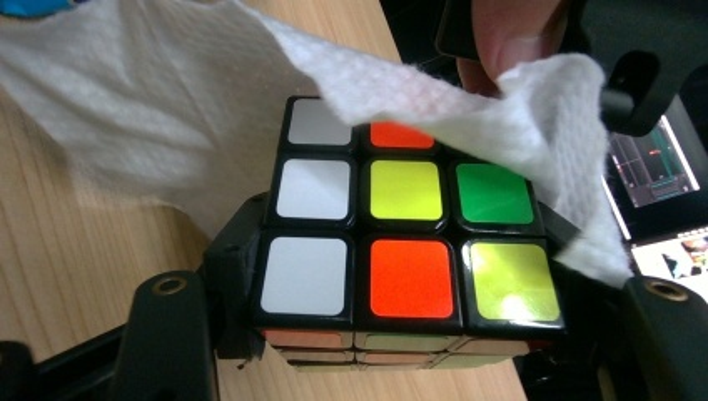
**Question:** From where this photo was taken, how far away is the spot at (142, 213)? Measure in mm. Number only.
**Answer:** 140

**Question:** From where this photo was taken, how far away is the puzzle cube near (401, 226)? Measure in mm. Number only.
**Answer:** 79

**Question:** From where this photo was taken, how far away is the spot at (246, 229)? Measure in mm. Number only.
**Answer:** 78

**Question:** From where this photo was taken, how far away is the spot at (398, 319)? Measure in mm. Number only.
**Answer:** 68

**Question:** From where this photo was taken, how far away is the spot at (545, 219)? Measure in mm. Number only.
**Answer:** 82

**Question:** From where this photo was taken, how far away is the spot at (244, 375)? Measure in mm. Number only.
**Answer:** 153

